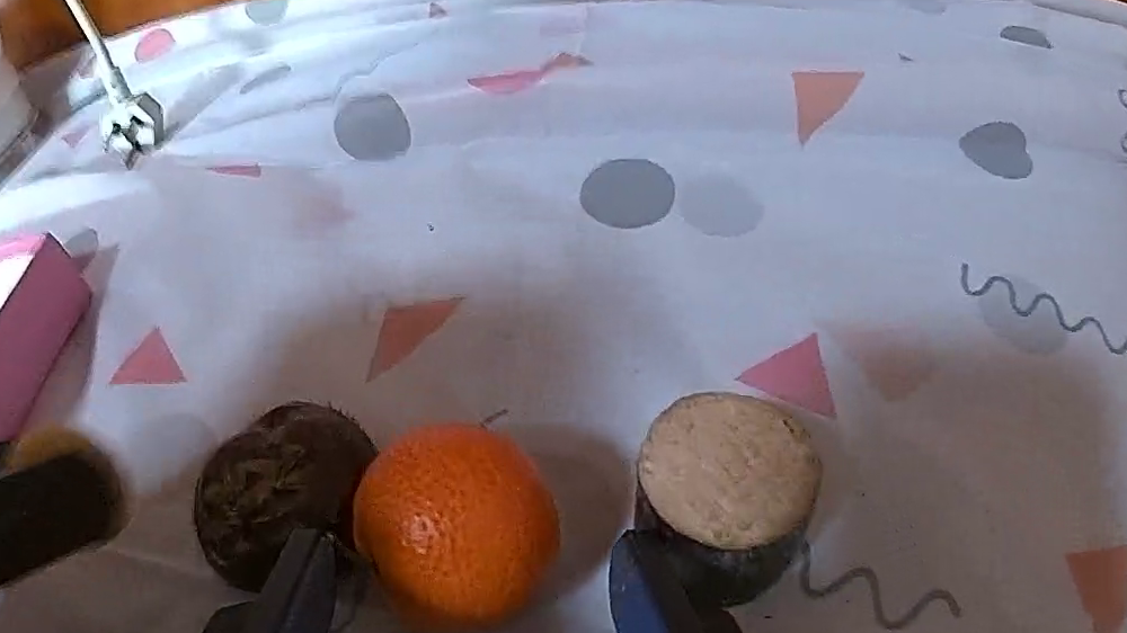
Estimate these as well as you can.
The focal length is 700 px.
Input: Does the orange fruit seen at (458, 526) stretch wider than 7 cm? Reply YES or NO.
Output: NO
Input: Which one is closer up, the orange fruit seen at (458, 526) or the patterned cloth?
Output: the orange fruit
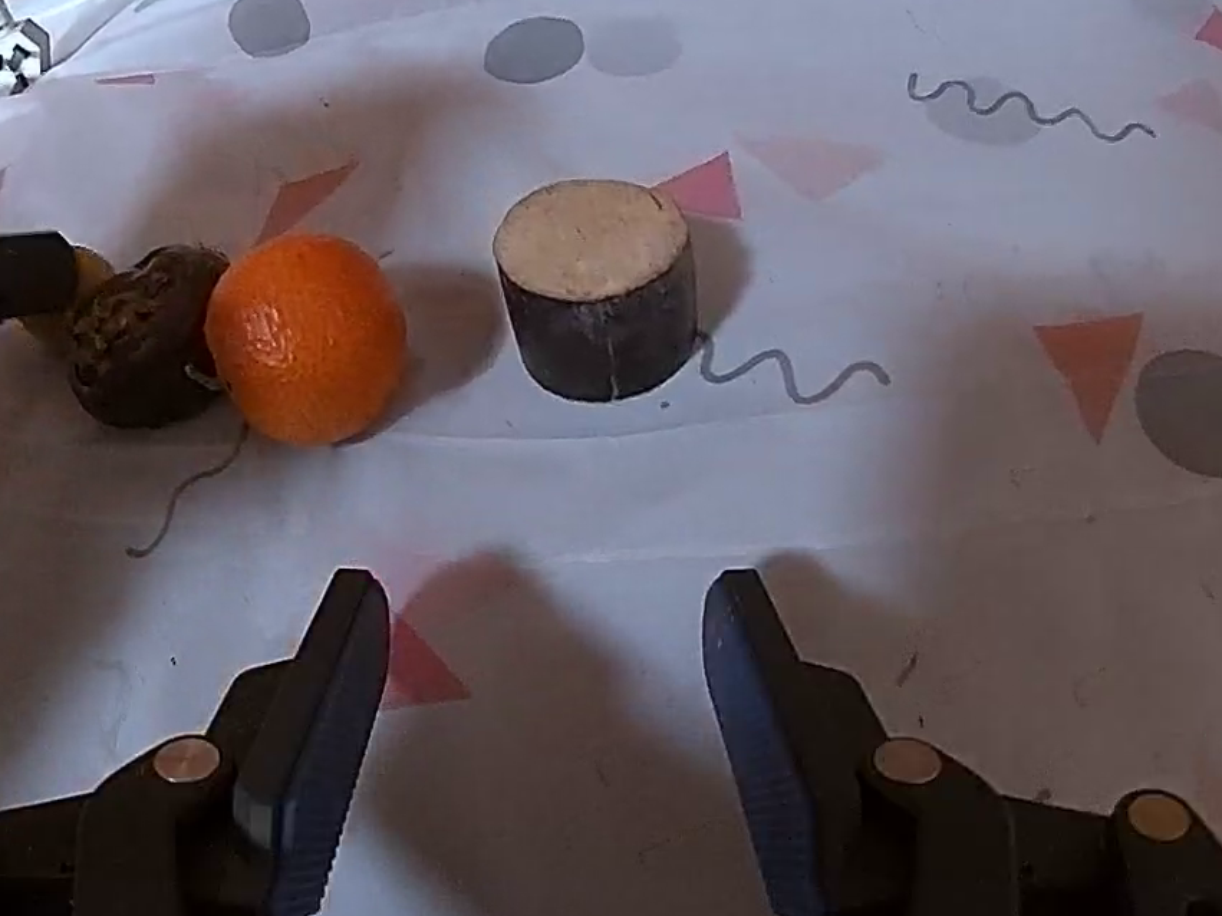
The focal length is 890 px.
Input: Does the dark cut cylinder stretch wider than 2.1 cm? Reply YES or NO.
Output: YES
